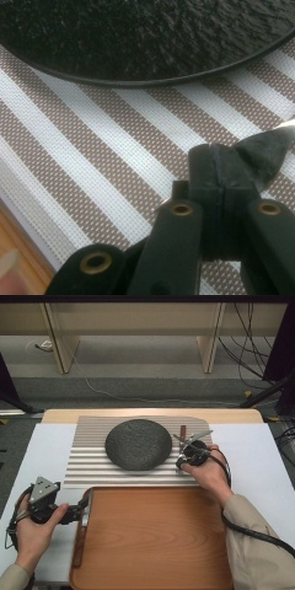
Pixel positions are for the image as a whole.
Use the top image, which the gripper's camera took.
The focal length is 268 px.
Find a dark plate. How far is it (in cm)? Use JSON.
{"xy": [128, 37], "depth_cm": 14.3}
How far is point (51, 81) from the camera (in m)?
0.148
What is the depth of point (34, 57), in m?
0.129
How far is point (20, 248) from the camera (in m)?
0.112
